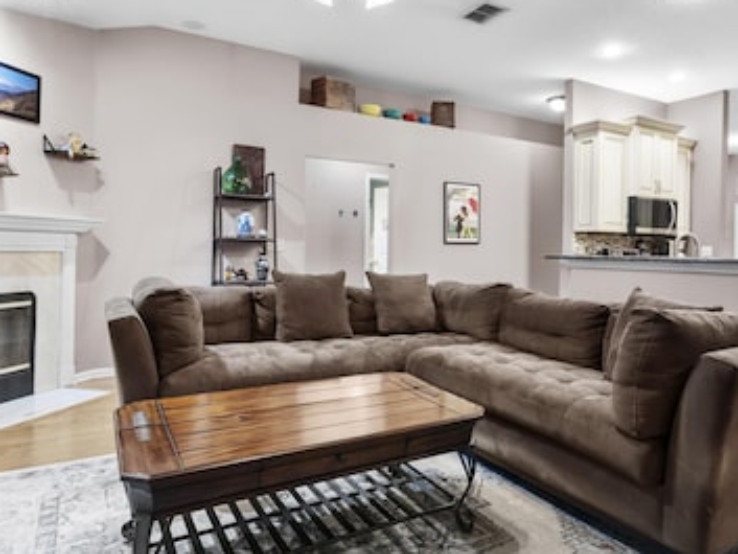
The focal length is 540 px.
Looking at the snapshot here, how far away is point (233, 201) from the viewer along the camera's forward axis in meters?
4.85

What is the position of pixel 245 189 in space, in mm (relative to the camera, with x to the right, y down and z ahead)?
(-1046, -766, 4739)

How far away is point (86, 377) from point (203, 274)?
1179mm

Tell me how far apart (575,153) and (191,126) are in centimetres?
377

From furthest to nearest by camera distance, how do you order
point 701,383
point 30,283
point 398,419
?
point 30,283 > point 398,419 > point 701,383

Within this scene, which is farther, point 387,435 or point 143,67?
point 143,67

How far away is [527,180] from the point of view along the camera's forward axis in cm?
650

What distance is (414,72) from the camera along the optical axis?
534 cm

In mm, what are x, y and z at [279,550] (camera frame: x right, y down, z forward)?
(-294, 913, 1902)

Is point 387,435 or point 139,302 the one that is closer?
point 387,435

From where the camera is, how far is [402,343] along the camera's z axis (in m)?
3.65

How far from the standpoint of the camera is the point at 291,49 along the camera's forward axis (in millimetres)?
4807

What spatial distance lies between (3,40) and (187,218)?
5.69 ft

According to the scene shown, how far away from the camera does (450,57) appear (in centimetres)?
488

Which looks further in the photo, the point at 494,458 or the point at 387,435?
the point at 494,458

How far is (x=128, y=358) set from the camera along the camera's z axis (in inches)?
108

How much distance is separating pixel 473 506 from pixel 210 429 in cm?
117

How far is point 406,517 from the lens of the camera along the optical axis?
207 cm

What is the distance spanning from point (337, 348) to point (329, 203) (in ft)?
7.12

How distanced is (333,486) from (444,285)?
2.05m

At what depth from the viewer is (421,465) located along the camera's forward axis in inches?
111

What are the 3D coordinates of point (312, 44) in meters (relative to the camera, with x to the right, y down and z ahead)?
(-0.48, -2.03, 4.70)

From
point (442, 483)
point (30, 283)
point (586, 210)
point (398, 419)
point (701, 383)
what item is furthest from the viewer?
point (586, 210)
